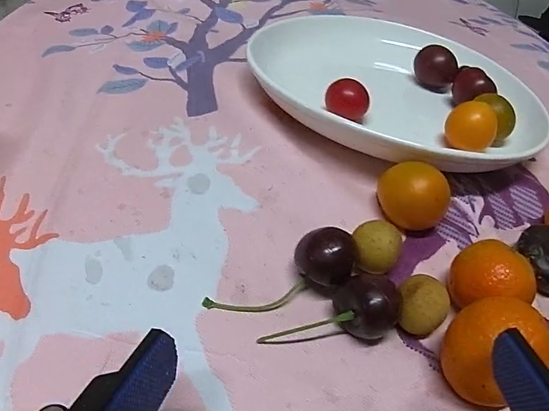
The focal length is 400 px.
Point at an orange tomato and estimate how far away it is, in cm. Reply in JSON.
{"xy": [469, 125], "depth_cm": 24.9}
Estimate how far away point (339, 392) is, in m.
0.15
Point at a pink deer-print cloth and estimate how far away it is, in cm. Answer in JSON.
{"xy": [113, 220], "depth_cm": 18.7}
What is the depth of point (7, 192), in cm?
17.9
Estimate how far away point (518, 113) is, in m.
0.32
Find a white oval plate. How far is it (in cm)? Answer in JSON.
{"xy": [300, 59], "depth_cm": 33.2}
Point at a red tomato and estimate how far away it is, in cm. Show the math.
Position in the image: (347, 98)
Edges: (326, 89), (368, 107)
Size in pixels = sqrt((368 - 326)**2 + (107 - 89)**2) = 46 px
Actual size ~ 3.1 cm
Distance from the camera = focal length * actual size / size in pixels = 400 * 3.1 / 46 = 27.0 cm
